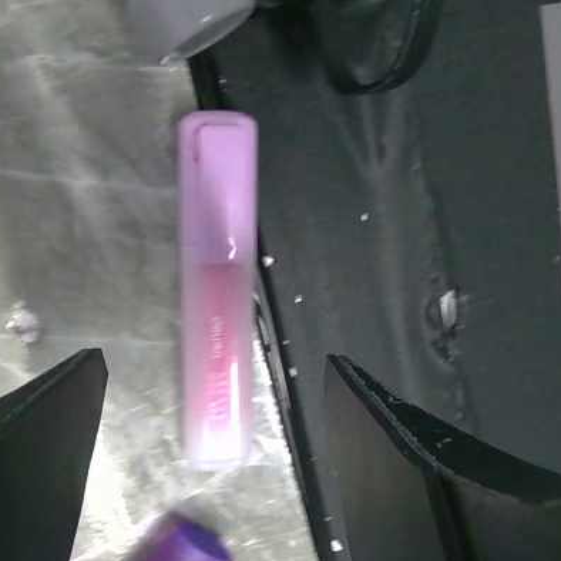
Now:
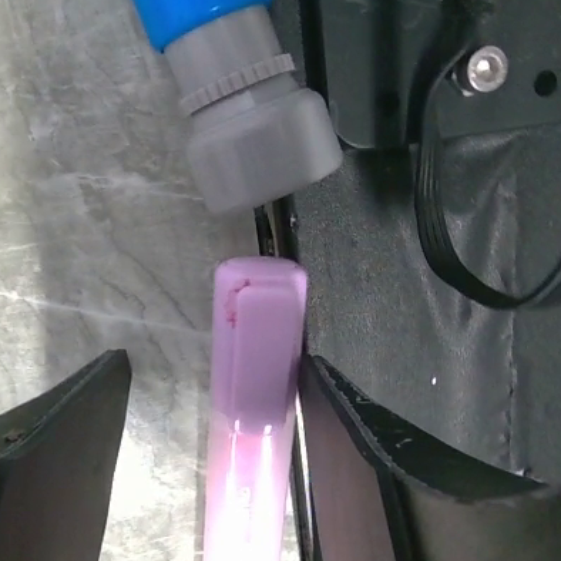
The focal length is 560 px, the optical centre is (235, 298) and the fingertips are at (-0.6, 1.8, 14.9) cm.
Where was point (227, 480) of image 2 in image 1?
[200, 324]
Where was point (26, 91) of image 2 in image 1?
out of view
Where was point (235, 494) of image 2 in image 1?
[209, 339]
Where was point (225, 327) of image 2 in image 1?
[191, 166]
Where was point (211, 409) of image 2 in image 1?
[179, 253]
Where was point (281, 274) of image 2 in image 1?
[230, 118]
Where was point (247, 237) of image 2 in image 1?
[186, 100]
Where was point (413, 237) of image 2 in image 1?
[326, 88]
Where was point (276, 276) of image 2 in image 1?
[227, 120]
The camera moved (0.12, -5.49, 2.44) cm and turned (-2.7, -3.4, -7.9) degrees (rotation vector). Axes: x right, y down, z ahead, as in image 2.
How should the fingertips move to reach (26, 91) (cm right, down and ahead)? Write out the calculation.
In image 1: out of view, so can't triangulate
Estimated depth: about 13.1 cm
Right of the camera = (x - centre x) * depth / focal length = (26 - 235) * 13.1 / 560 = -4.9 cm
Down from the camera = (y - centre y) * depth / focal length = (91 - 298) * 13.1 / 560 = -4.8 cm
Offset = (right, down, depth) - fingertips = (-4.9, -4.8, 13.1) - (-0.6, 1.8, 14.9) = (-4.3, -6.6, -1.8) cm
Would the fingertips close on that exact spot? no
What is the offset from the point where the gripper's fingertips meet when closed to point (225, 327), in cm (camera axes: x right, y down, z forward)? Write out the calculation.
In image 1: (191, 166)
Lens distortion: small
Corrected for the turn = (191, 166) rotated by (2.7, 3.4, 7.9) degrees = (244, 136)
Disparity in y = 136 - 327 = -191 px
Pixels from centre = 136 - 298 = -162 px
Depth = (focal length * move down - pixels from centre * move ahead) / disparity = (560 * (-5.49) - (-162) * 2.44) / (-191) = (-3074.4 - (-395.28)) / (-191) = -2679.12 / (-191) = 14.0 cm
Right of the camera = (x - centre x) * depth / focal length = (225 - 235) * 14.0 / 560 = -0.2 cm
Down from the camera = (y - centre y) * depth / focal length = (327 - 298) * 14.0 / 560 = 0.7 cm
Offset = (right, down, depth) - fingertips = (-0.2, 0.7, 14.0) - (-0.6, 1.8, 14.9) = (0.4, -1.1, -0.9) cm
Would the fingertips close on that exact spot? maybe
